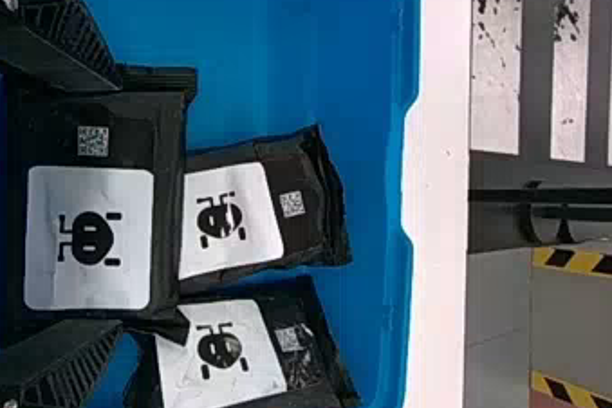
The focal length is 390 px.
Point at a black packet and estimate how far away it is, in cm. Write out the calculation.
Pixel: (264, 208)
Endpoints: (244, 144), (267, 268)
Apparent span = √((267 - 244)² + (268 - 144)²) = 126 px
Physical span ≈ 7.2 cm
Distance = focal length · physical span / apparent span = 390 · 7.2 / 126 = 22.3 cm
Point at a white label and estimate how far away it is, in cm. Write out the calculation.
Pixel: (91, 203)
Endpoints: (86, 307), (91, 168)
Apparent span = √((91 - 86)² + (307 - 168)²) = 139 px
Physical span ≈ 6.5 cm
Distance = focal length · physical span / apparent span = 390 · 6.5 / 139 = 18.2 cm
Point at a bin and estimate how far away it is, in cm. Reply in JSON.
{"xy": [304, 53], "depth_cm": 27.7}
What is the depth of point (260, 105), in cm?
26.6
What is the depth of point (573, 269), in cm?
185.5
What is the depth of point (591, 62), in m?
2.301
